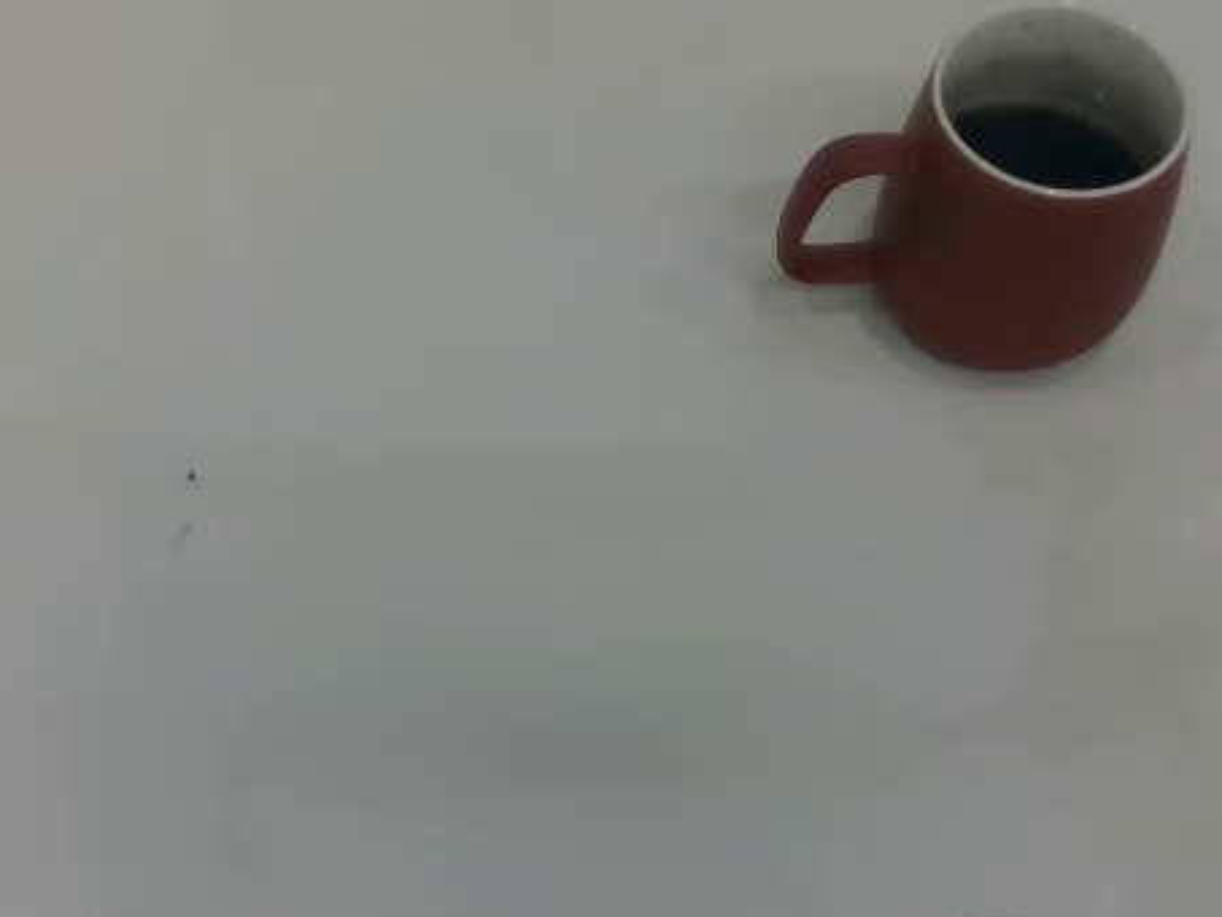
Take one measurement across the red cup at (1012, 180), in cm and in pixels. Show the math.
Actual size ≈ 9.3 cm
Edge pixels: (907, 124), (1156, 258)
Size in pixels = sqrt((1156 - 907)^2 + (258 - 124)^2) = 283 px
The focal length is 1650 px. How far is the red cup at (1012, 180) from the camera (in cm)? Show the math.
Depth = focal length * actual size / size in pixels = 1650 * 9.3 / 283 = 54.2 cm
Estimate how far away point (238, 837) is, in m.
0.498
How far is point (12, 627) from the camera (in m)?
0.530
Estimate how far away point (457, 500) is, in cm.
55.0
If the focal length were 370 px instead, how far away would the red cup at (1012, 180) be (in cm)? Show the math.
Depth = focal length * actual size / size in pixels = 370 * 9.3 / 283 = 12.2 cm
